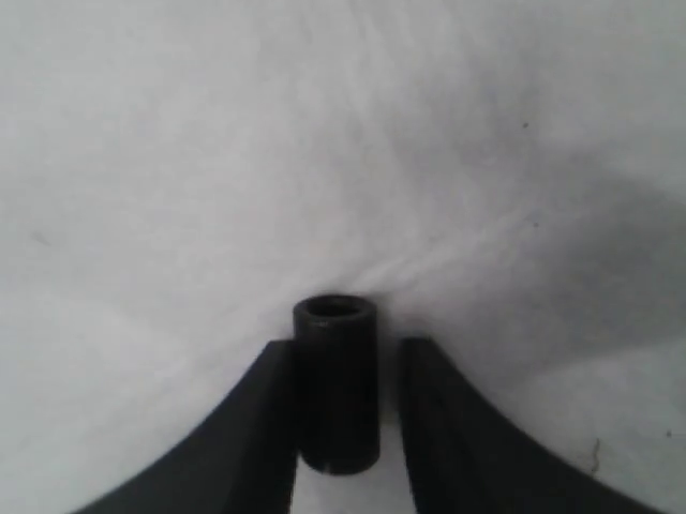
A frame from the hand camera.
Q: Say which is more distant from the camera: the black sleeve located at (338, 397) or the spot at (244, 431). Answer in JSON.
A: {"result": "black sleeve located at (338, 397)"}
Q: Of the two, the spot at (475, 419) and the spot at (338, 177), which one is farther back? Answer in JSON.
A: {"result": "spot at (338, 177)"}
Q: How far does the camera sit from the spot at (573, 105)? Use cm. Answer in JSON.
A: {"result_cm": 10.9}
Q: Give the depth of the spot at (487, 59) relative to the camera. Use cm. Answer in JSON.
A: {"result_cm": 10.9}
